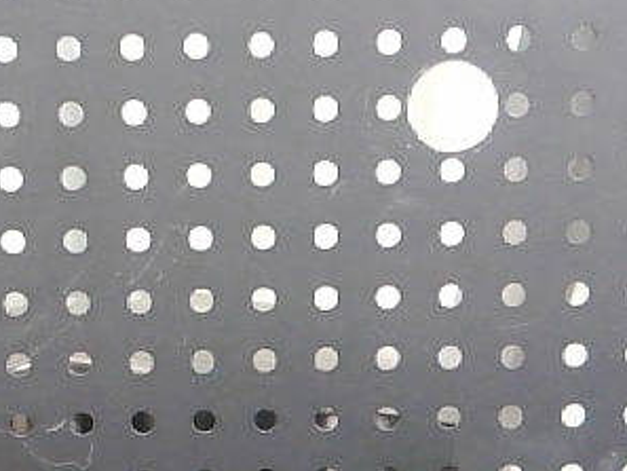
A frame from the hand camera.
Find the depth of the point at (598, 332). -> 28.4 cm.
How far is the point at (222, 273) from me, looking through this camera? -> 27.0 cm.
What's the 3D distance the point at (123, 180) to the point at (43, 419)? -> 6.6 cm.
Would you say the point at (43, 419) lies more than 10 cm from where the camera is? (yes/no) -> Yes.
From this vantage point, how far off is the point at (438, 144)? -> 27.7 cm.
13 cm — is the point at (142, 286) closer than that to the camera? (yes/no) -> No.
